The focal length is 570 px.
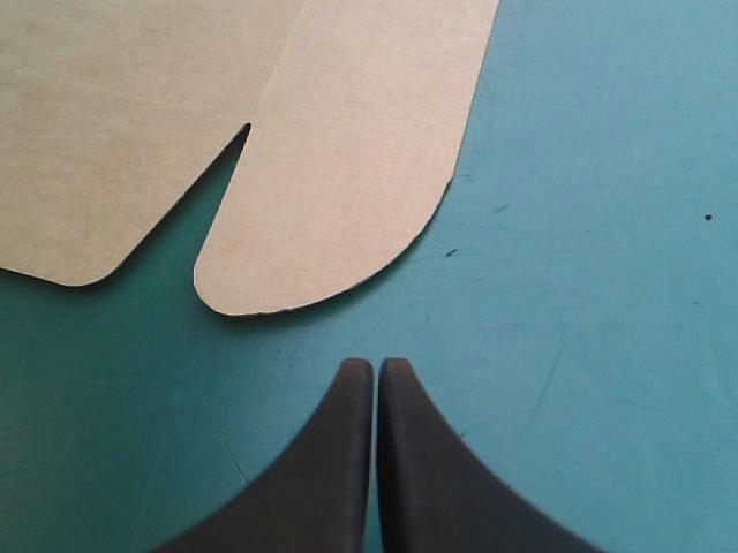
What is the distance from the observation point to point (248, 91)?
252 mm

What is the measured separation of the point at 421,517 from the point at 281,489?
0.059 feet

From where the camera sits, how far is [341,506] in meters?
0.07

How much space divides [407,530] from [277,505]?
0.052ft

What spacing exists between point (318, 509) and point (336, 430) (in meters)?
0.02

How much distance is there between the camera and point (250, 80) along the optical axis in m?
0.25

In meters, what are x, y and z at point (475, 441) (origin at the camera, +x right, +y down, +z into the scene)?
(0.034, 0.062, 0.183)

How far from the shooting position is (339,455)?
0.08 metres

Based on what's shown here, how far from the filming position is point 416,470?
7.8 cm

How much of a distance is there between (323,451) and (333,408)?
1.3cm

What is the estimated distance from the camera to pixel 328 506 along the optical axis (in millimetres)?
68

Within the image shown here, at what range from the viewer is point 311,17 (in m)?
0.27

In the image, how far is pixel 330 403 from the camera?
0.317 ft

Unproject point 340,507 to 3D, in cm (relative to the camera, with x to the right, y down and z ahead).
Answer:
(-0.3, 3.1, 6.8)

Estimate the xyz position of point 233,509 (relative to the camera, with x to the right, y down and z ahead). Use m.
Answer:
(-0.016, 0.030, 0.067)

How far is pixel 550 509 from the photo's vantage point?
17.4 cm
